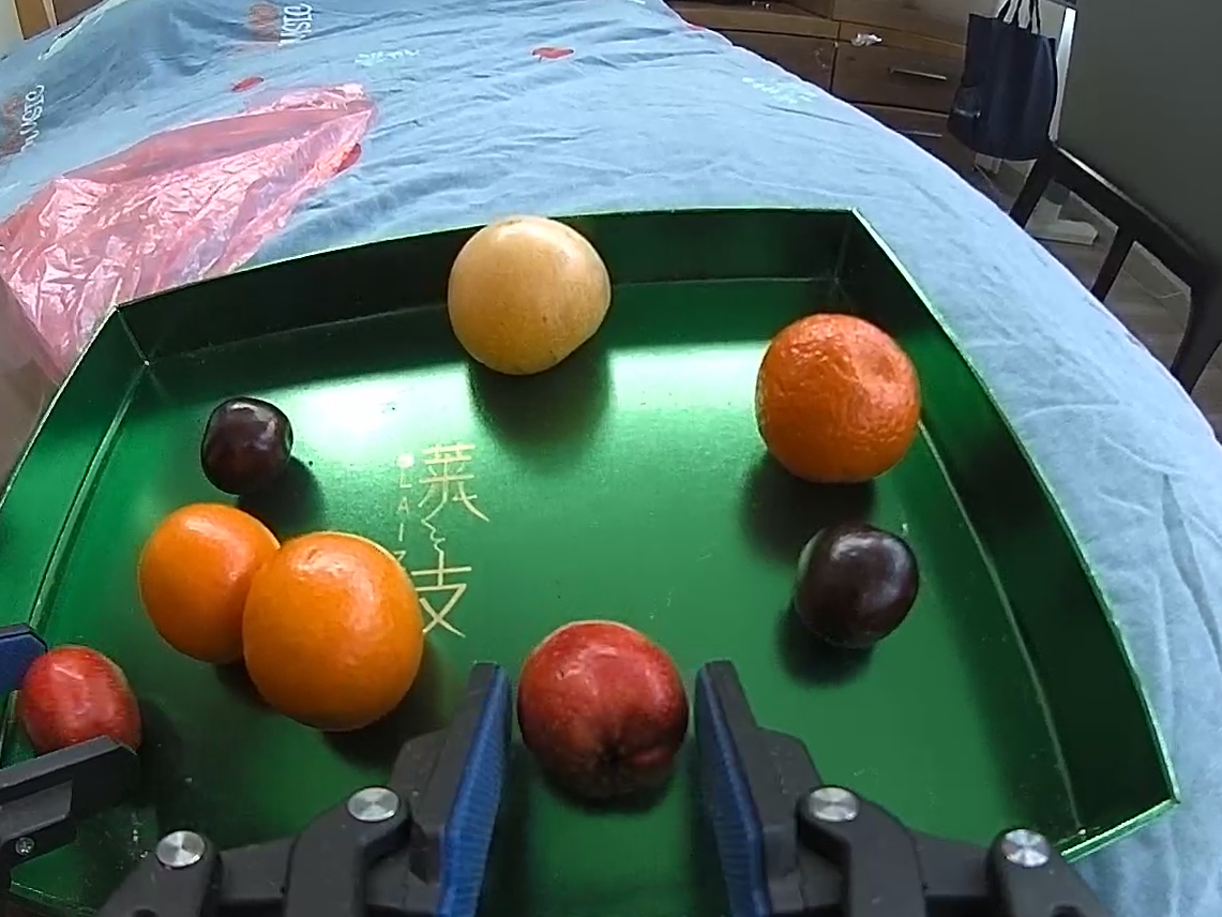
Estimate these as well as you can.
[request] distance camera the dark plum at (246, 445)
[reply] roughly 167 mm
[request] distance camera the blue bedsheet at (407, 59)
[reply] roughly 542 mm
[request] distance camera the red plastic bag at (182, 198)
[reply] roughly 319 mm
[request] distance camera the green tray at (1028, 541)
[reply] roughly 139 mm
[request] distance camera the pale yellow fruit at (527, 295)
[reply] roughly 183 mm
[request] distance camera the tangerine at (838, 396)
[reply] roughly 149 mm
